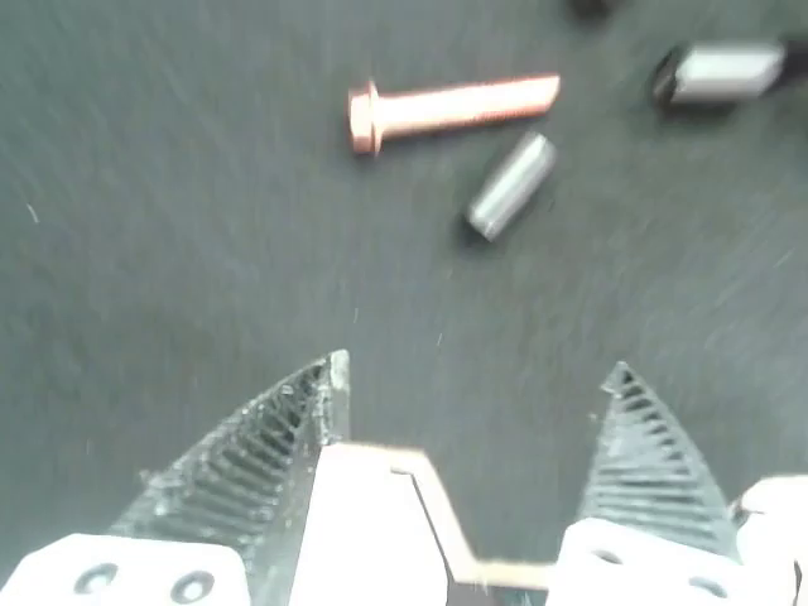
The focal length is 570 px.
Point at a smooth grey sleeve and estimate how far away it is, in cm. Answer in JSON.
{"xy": [511, 186], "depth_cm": 21.0}
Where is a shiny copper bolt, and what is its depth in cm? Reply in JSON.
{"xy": [453, 106], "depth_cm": 21.2}
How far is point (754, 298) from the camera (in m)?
0.226
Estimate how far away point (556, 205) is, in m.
0.220
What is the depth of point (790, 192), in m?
0.222
